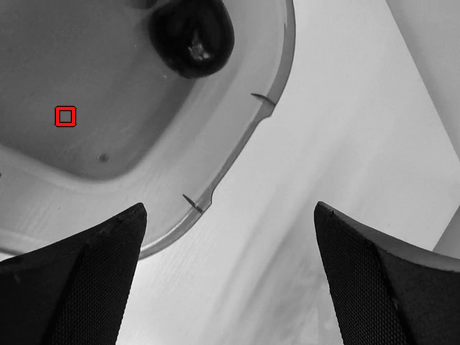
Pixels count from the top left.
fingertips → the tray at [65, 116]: 16.5 centimeters
